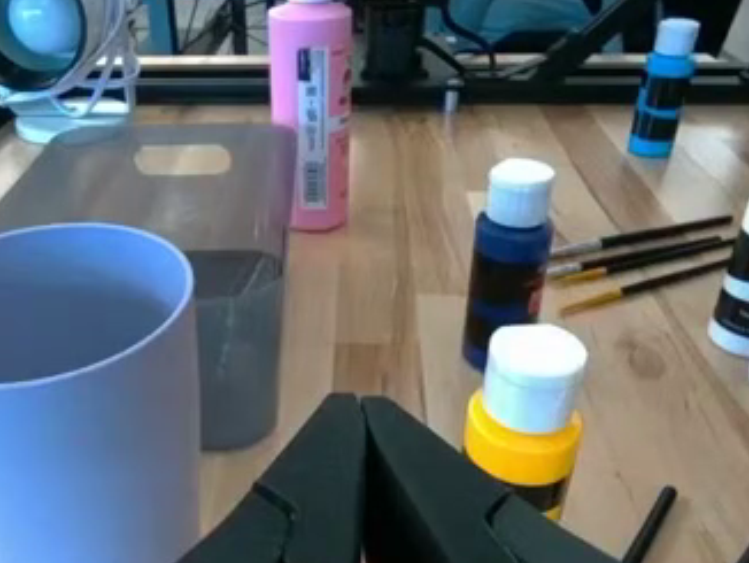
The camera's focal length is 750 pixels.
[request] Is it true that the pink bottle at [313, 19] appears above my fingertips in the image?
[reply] yes
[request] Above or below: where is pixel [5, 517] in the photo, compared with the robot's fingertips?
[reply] below
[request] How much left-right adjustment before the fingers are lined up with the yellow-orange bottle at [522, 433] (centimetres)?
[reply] 5.5 cm to the right
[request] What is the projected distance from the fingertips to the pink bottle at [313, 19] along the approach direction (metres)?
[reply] 0.365 m
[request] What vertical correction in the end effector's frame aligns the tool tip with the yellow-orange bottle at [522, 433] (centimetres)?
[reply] 4.9 cm down
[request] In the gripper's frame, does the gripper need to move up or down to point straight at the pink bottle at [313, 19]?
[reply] up
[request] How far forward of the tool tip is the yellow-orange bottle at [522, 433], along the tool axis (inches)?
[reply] 3.6 in
